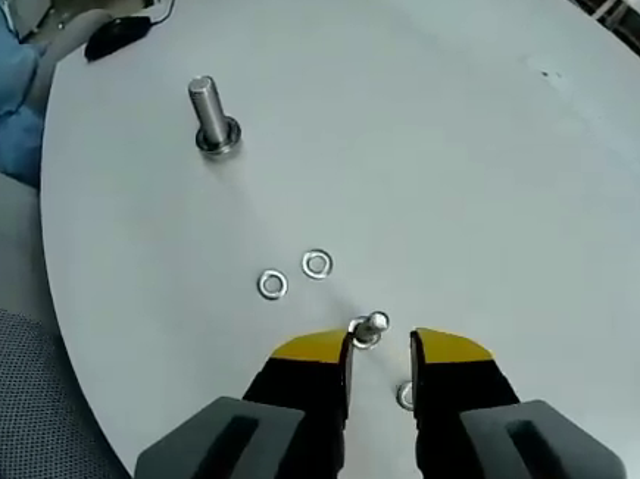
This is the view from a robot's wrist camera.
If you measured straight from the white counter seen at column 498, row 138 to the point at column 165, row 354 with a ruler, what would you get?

Roughly 30.8 cm in a straight line.

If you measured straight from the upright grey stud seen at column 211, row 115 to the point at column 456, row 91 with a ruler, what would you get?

Roughly 22.5 cm in a straight line.

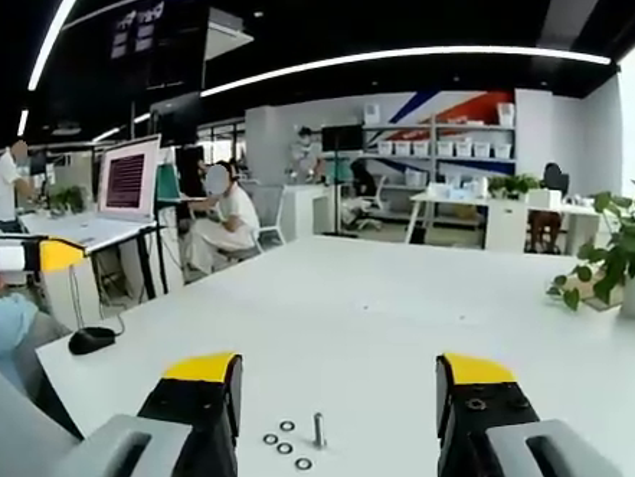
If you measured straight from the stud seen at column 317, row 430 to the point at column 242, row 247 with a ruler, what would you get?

Roughly 225.8 cm in a straight line.

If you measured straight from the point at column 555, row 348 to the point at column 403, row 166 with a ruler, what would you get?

Roughly 543.0 cm in a straight line.

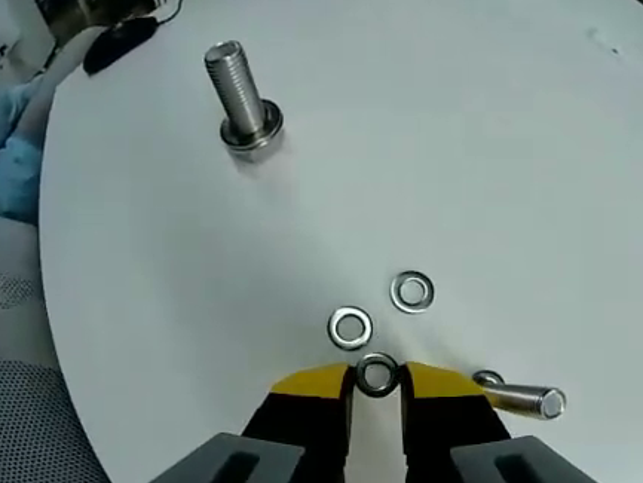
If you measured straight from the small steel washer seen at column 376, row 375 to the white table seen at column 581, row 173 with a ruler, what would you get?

Roughly 16.5 cm in a straight line.

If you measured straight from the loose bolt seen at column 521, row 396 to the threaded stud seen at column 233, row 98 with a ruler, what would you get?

Roughly 16.1 cm in a straight line.

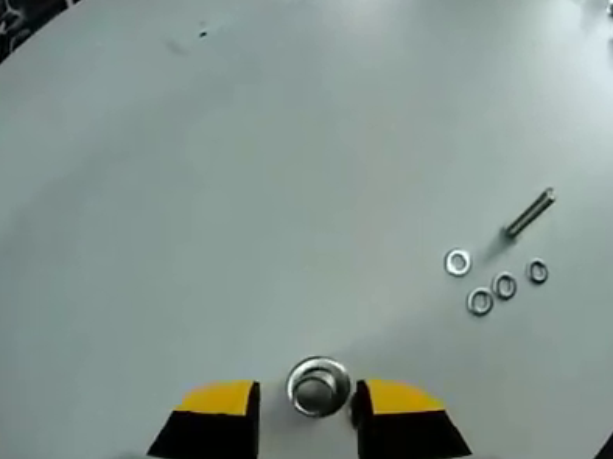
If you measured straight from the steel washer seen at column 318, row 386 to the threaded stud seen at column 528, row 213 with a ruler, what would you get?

Roughly 16.2 cm in a straight line.

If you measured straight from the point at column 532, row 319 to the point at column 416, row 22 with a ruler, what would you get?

Roughly 33.2 cm in a straight line.

